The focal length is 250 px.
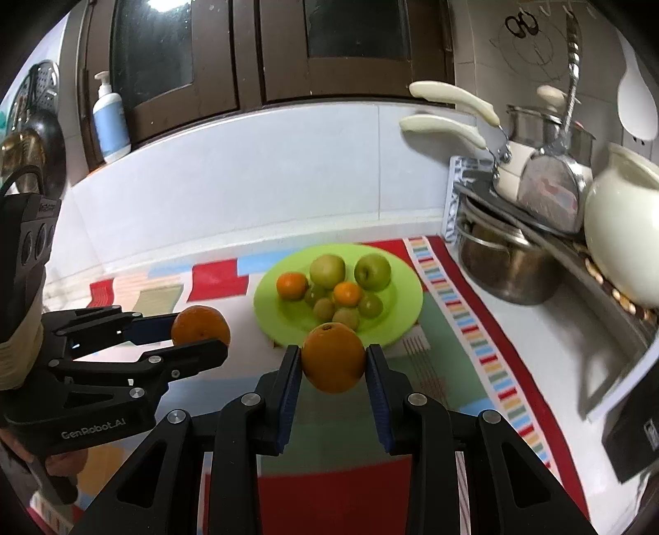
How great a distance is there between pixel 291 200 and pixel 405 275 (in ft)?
0.69

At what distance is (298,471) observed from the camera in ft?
0.56

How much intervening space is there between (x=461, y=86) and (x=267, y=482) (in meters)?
0.64

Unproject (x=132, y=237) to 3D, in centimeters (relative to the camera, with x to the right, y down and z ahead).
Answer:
(-38.0, -8.5, 36.5)

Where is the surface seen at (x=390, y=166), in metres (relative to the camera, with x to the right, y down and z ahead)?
(0.093, -0.188, 0.375)

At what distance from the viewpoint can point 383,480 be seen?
15.9 centimetres

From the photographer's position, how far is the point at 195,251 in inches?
15.56

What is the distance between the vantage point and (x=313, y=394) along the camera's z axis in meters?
0.23

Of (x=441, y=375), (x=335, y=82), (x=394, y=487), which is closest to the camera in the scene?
(x=394, y=487)

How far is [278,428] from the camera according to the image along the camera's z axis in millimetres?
70

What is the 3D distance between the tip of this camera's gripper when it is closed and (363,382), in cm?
13.0

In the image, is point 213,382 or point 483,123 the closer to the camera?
point 213,382

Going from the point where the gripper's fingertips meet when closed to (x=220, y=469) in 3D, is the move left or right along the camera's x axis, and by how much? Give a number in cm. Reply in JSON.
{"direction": "left", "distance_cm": 2.9}

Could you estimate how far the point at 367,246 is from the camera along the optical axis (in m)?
0.40

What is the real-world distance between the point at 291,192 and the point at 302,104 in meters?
0.15

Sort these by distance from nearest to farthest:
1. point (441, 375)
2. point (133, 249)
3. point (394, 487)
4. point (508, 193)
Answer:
point (394, 487) < point (441, 375) < point (508, 193) < point (133, 249)

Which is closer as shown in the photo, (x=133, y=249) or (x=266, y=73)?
(x=266, y=73)

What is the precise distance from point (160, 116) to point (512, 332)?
651 millimetres

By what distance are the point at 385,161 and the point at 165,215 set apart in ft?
1.25

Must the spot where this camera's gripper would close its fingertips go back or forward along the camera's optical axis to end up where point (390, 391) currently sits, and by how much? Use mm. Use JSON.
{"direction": "back", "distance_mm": 48}

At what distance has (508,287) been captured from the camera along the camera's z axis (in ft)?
0.97

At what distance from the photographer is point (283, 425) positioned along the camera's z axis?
0.07 m

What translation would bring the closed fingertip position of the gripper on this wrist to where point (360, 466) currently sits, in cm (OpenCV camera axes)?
(2.2, 11.8, 4.2)

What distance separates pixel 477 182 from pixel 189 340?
1.394 ft

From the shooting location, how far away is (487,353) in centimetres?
24.8

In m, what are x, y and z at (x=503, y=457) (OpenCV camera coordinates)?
(0.047, 0.048, 0.045)
